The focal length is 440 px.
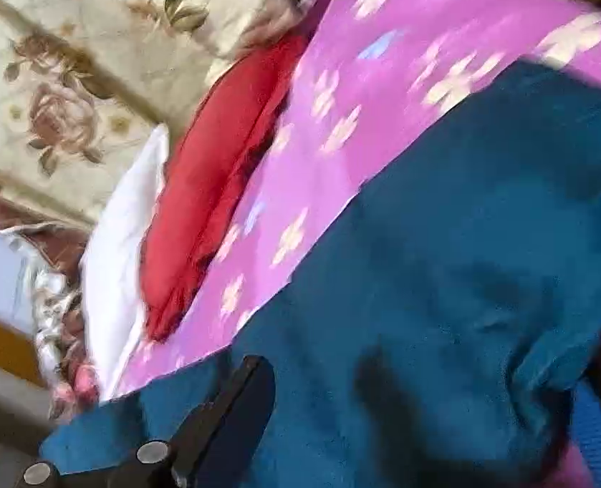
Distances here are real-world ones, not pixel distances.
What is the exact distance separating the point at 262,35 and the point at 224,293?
1.225 ft

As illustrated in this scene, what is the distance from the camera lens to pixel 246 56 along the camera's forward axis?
1.970 ft

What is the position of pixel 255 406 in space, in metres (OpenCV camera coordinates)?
(-0.012, 0.037, 0.098)

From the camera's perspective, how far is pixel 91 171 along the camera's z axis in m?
0.887

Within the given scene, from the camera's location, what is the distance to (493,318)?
0.117 meters

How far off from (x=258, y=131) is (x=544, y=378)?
45.9 cm

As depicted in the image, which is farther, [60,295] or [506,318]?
[60,295]

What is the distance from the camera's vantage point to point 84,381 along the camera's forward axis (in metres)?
1.002

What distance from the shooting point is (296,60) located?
0.547 meters

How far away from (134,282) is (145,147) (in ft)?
1.064

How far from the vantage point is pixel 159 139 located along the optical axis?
0.844m

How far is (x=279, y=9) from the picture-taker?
1.830ft

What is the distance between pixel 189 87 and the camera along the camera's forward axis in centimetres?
84.0

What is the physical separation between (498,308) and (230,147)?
18.26 inches

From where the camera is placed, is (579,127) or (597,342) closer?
(597,342)

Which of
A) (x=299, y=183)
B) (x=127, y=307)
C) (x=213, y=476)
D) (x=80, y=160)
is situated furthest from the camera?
(x=80, y=160)

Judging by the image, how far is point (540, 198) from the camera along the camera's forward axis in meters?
0.118

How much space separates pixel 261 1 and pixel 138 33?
345 mm

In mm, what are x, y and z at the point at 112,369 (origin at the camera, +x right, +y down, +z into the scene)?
(-364, 229, 763)

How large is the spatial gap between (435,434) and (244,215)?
0.363 m

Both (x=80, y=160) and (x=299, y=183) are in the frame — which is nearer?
(x=299, y=183)

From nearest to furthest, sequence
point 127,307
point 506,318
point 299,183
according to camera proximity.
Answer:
1. point 506,318
2. point 299,183
3. point 127,307

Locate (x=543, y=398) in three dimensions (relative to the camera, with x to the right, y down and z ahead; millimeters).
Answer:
(58, 39, 93)
